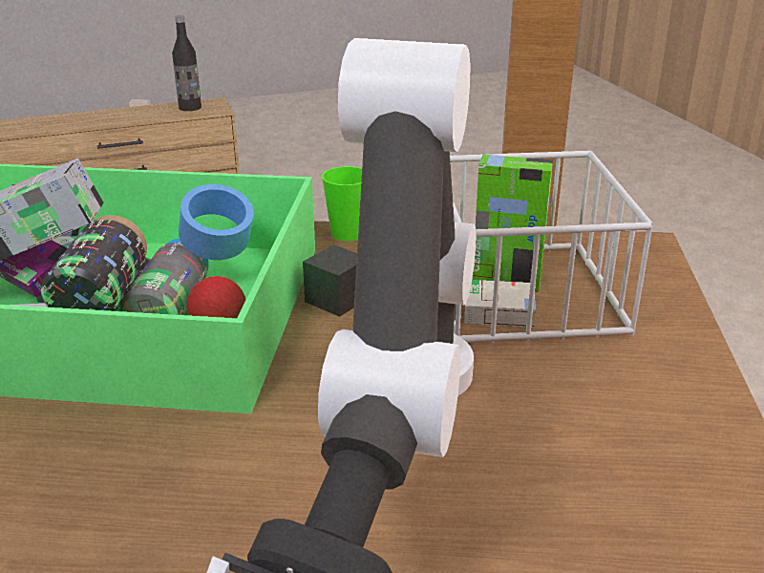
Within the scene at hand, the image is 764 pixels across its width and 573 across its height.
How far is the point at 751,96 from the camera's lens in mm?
3766

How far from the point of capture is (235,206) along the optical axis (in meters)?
1.19

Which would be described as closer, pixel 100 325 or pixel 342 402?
pixel 342 402

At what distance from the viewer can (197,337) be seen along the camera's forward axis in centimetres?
92.2

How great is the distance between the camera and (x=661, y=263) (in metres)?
1.27

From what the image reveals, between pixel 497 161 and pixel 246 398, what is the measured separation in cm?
45.5

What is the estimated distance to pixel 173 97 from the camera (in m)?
4.43

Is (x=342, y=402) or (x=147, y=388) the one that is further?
(x=147, y=388)

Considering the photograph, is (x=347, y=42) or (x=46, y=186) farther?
(x=347, y=42)

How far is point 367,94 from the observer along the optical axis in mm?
713

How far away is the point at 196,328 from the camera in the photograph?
91.6cm

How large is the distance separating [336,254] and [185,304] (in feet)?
0.69

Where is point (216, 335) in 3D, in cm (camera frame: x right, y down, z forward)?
(-17.6, 5.2, 91.8)

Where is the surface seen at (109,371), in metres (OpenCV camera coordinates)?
(-0.303, 0.094, 0.959)

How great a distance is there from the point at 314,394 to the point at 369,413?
0.36m

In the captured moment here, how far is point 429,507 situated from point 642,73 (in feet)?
13.41

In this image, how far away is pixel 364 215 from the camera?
2.336ft
